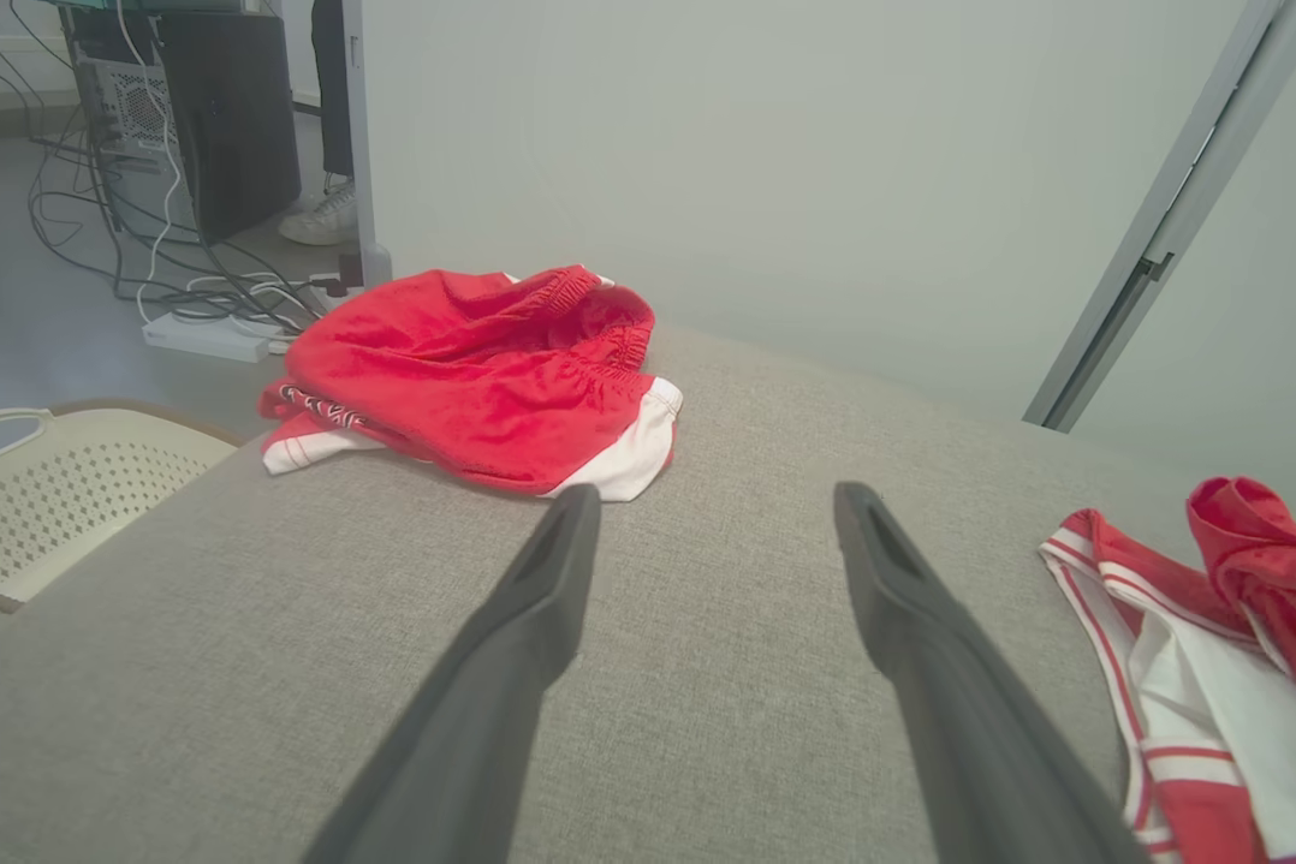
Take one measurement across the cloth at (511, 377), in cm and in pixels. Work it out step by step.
True size ≈ 20.9 cm
Edges: (287, 364), (676, 388)
Size in pixels = √((676 − 287)² + (388 − 364)²) = 390 px
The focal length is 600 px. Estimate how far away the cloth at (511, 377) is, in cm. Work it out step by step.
Distance = focal length × true size ÷ size in pixels = 600 × 20.9 ÷ 390 = 32.2 cm
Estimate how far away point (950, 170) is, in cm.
67.2
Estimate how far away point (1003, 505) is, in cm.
36.1
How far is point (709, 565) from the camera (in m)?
0.271
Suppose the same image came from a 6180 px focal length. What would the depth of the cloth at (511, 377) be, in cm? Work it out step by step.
Distance = focal length × true size ÷ size in pixels = 6180 × 20.9 ÷ 390 = 331.2 cm
